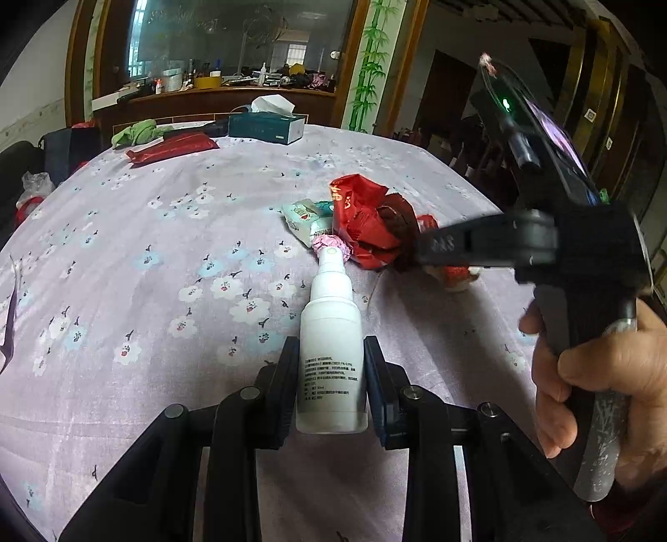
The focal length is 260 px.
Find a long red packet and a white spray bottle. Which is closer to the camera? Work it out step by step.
Long red packet: pixel (171, 147), depth ≈ 34.6 cm
White spray bottle: pixel (331, 309), depth ≈ 11.5 cm
Comparison: 11.5 < 34.6
Answer: white spray bottle
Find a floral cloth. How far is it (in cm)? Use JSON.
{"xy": [124, 250], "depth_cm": 18.1}
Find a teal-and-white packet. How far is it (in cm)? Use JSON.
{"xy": [308, 217], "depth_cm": 22.8}
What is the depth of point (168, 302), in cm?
15.7
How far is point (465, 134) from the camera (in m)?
2.514
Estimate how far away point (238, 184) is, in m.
0.300
